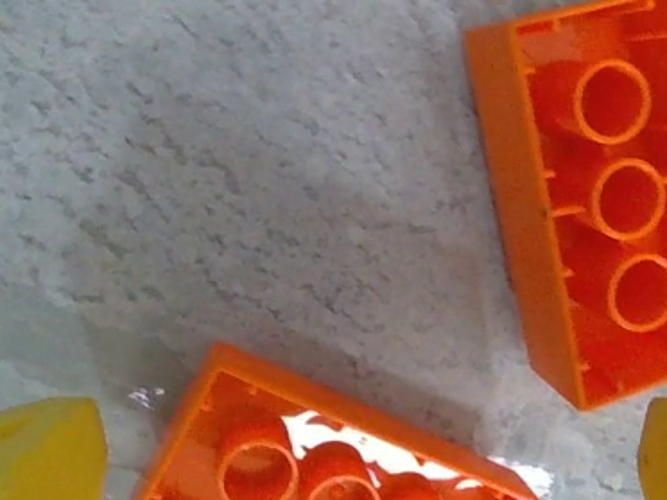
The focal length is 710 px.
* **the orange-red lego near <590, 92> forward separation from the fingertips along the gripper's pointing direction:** 4.4 centimetres
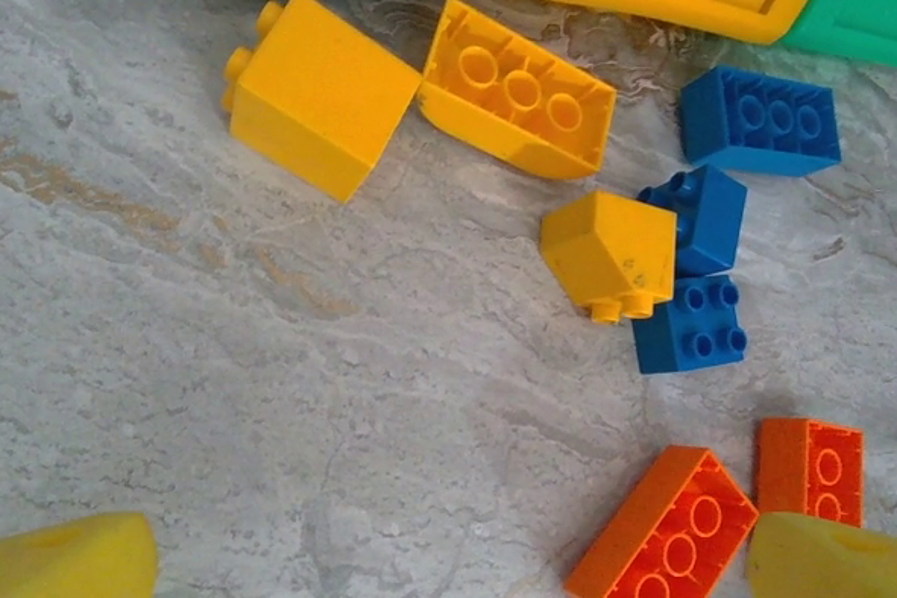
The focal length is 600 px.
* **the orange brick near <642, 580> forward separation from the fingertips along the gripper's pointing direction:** 6.0 centimetres
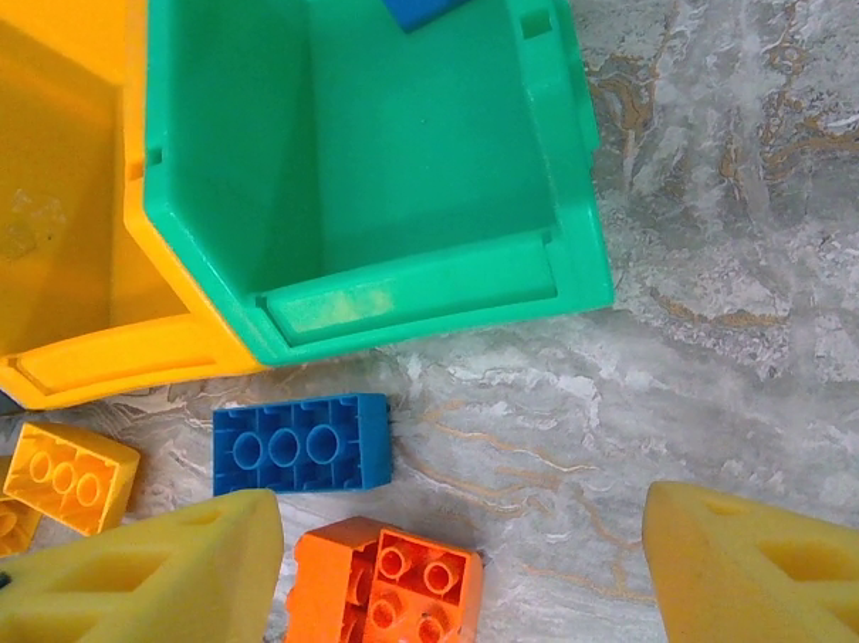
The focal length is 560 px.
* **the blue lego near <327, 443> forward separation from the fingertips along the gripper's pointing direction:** 8.5 centimetres
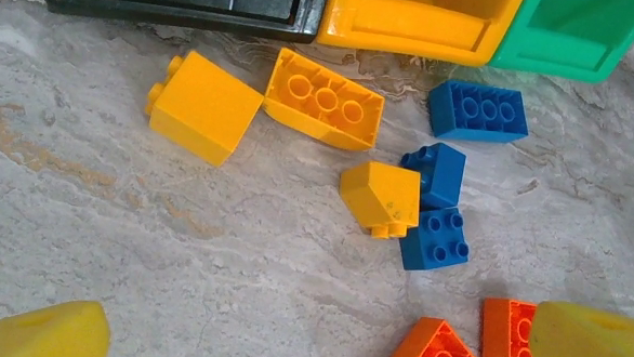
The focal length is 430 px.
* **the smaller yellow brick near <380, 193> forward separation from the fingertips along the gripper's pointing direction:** 11.7 centimetres
